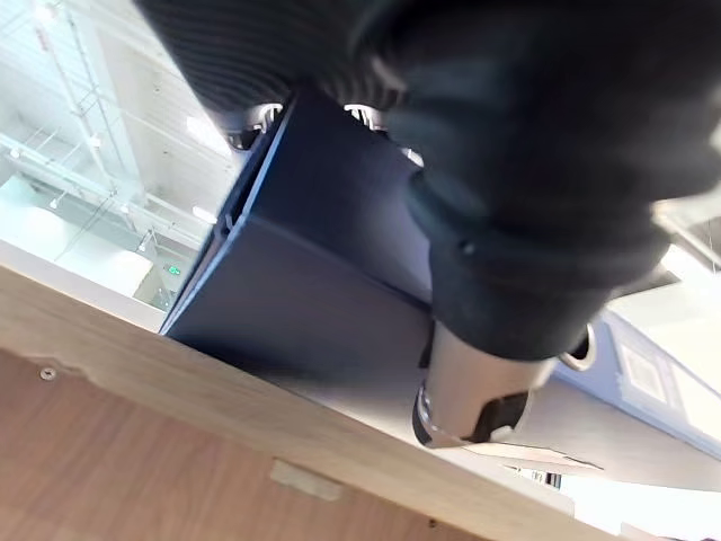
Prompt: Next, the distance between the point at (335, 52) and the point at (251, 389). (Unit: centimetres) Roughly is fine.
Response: ~10 cm

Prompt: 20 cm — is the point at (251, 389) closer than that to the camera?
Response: yep

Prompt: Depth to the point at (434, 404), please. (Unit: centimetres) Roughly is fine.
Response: ~9 cm

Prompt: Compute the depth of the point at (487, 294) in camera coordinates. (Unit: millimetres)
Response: ~63 mm

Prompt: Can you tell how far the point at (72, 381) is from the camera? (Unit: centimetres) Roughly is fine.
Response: ~16 cm

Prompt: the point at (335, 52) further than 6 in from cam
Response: nope

